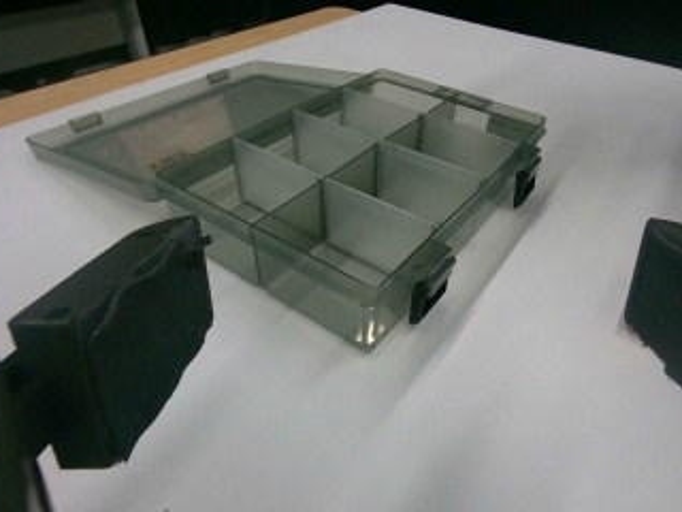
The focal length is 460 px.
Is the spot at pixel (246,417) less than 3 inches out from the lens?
No
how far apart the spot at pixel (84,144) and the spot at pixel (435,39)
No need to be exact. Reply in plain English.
Straight-line distance, the spot at pixel (84,144) to the spot at pixel (435,39): 16 inches.
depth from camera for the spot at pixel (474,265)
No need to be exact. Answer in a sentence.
From the viewpoint of this photo, the spot at pixel (474,265) is 9 inches away.
